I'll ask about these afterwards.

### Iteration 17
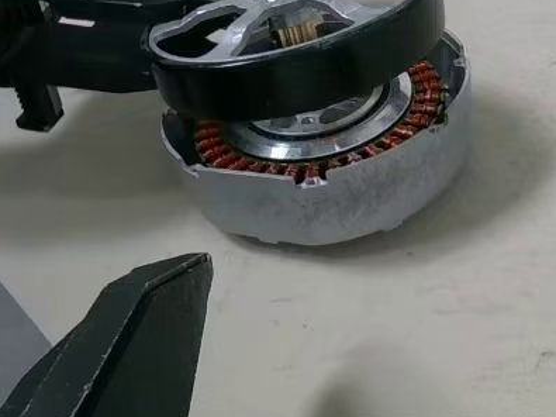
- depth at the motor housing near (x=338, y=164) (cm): 14.0
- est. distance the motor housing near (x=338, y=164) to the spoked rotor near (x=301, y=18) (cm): 3.8
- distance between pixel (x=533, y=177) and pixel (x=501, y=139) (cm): 1.8
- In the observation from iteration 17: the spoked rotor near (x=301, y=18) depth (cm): 14.1

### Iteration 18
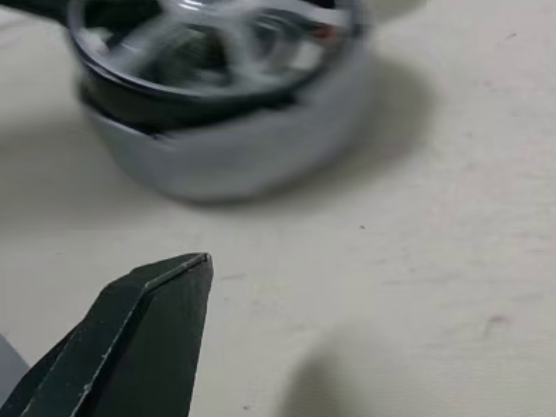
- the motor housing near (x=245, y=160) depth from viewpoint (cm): 15.1

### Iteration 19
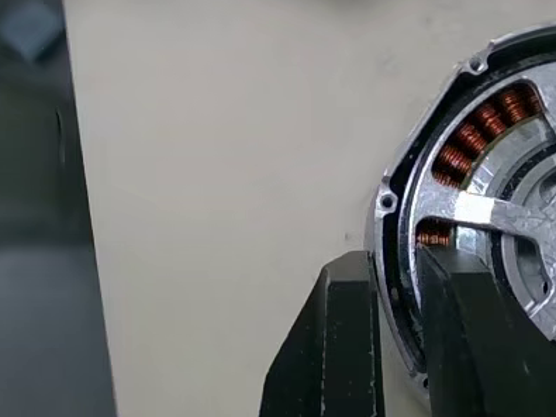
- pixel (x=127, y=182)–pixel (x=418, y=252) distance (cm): 6.5
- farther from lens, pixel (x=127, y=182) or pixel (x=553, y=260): pixel (x=127, y=182)
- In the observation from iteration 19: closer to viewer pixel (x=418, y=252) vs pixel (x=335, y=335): pixel (x=335, y=335)
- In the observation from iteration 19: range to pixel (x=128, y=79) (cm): 13.0

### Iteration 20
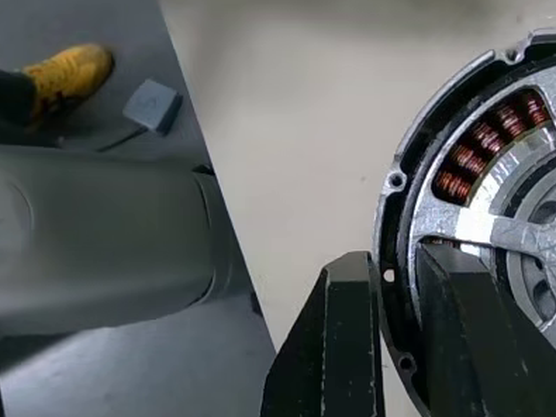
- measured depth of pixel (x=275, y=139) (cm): 14.8
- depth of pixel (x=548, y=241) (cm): 8.9
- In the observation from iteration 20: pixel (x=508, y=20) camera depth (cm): 13.5
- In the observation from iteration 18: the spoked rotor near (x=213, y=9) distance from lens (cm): 16.1

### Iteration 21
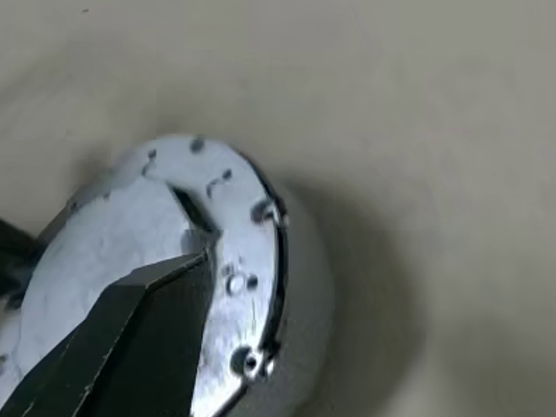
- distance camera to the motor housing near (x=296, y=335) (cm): 12.5
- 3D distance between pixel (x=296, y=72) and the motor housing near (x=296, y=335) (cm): 9.2

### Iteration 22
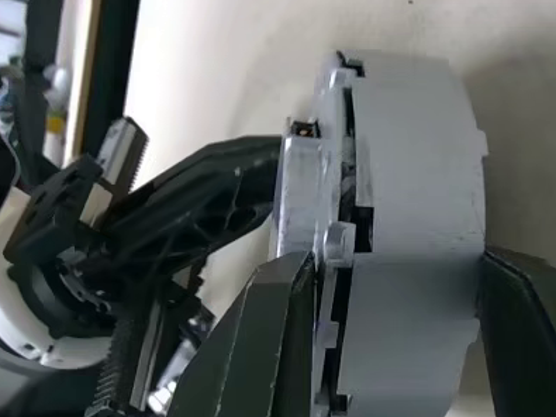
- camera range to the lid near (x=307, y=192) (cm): 10.5
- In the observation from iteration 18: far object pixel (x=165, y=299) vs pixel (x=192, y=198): pixel (x=192, y=198)
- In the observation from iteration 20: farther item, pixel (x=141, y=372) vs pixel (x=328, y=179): pixel (x=141, y=372)
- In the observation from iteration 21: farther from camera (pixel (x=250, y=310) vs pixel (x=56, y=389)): pixel (x=250, y=310)
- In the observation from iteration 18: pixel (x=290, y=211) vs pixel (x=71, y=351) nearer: pixel (x=71, y=351)
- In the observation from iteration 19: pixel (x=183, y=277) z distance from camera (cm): 12.1
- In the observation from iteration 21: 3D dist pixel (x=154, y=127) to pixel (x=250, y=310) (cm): 10.9
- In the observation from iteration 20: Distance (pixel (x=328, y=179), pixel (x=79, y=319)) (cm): 18.9
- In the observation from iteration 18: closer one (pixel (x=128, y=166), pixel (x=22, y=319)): pixel (x=22, y=319)
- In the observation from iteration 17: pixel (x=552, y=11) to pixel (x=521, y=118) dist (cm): 6.6
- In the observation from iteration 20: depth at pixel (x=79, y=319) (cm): 28.3
